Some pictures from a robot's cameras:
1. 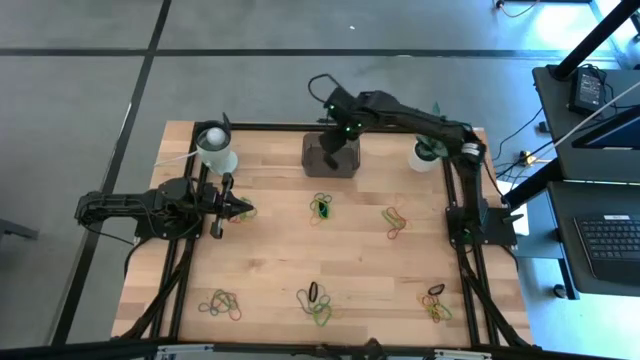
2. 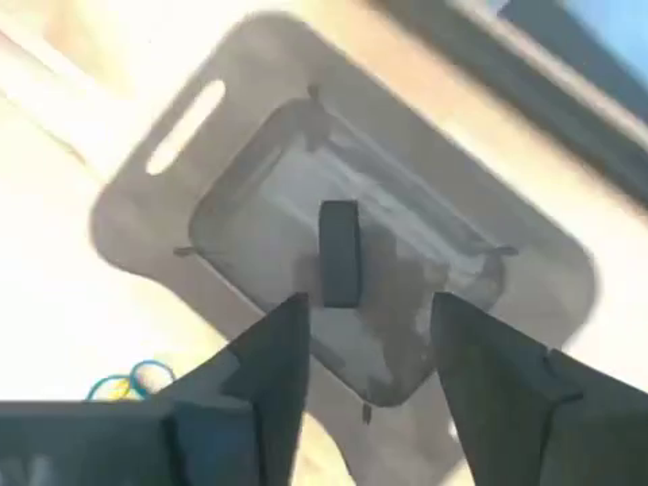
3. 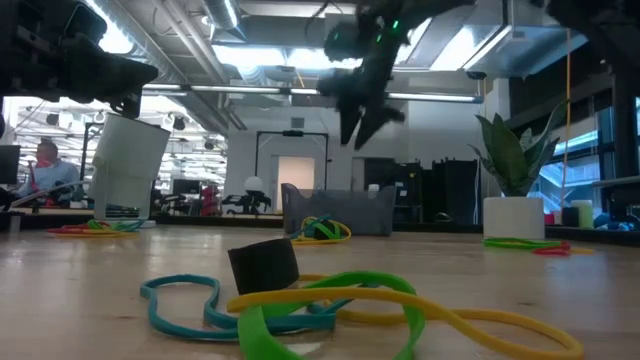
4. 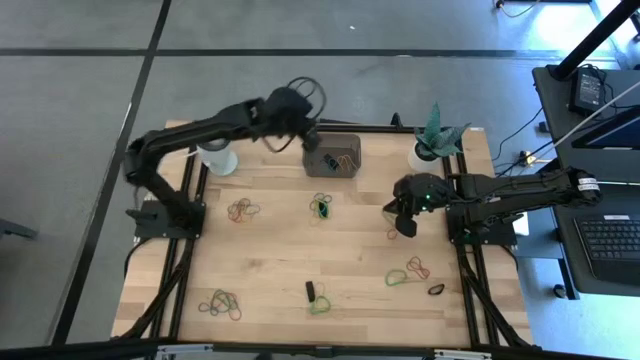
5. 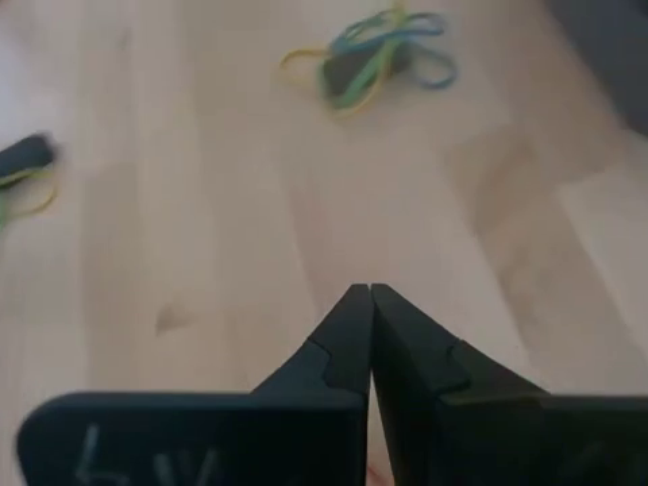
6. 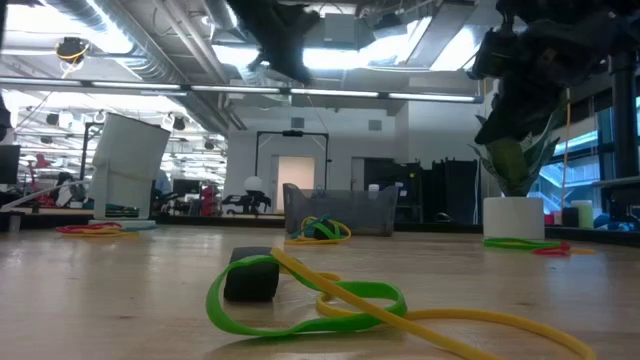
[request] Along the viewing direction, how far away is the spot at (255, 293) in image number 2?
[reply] 27.4 centimeters
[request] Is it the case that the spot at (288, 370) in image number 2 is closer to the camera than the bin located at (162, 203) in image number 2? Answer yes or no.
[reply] yes
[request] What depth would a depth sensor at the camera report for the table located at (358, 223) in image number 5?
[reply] 25.3 centimeters
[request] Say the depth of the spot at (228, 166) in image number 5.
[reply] 28.8 centimeters
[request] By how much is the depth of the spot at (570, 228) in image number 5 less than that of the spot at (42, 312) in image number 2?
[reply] 6.4 centimeters
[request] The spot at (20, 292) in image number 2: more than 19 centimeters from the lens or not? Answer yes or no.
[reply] yes
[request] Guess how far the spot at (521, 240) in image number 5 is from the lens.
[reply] 22.8 centimeters
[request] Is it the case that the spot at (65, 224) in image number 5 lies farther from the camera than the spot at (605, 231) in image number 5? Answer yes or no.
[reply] yes
